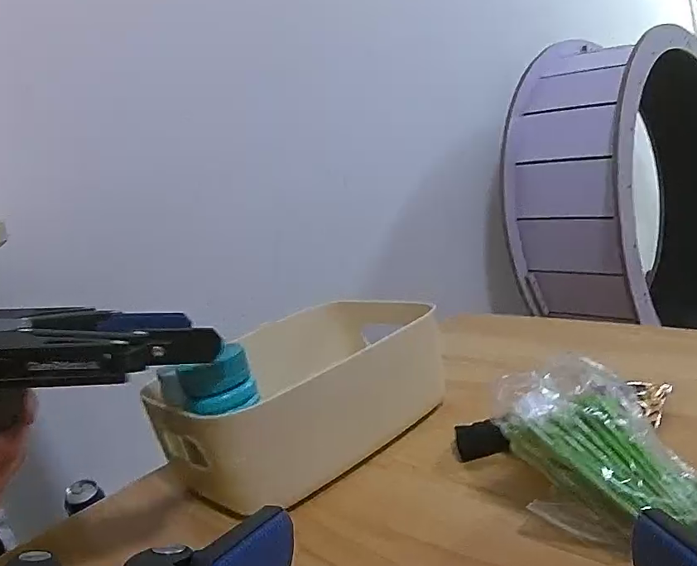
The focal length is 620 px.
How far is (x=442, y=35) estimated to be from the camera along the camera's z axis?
4.225ft

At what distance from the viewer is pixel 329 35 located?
1.120 m

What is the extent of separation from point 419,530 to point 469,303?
1.105 m

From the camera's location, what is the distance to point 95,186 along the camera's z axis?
89.2 cm

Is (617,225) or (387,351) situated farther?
(617,225)

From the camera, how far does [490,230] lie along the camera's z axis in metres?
1.403

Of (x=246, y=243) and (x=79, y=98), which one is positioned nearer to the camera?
(x=79, y=98)

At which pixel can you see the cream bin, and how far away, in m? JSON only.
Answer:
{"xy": [321, 398], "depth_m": 0.351}

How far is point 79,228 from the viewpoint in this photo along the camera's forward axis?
2.887 ft

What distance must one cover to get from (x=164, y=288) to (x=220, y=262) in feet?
0.355

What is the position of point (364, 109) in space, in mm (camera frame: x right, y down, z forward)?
(23, -340, 1181)

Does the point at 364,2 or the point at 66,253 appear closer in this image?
the point at 66,253

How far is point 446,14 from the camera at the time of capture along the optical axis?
4.242ft

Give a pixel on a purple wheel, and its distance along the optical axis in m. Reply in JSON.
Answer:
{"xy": [619, 183], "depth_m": 1.039}

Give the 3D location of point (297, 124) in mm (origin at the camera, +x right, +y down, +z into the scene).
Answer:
(-98, -287, 1097)

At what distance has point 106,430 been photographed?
908 millimetres

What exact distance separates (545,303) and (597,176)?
1.050ft

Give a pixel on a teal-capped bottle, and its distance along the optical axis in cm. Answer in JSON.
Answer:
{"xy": [220, 382], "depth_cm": 34.7}

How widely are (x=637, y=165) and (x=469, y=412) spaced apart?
61.64 inches

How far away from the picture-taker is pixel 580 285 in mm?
1173
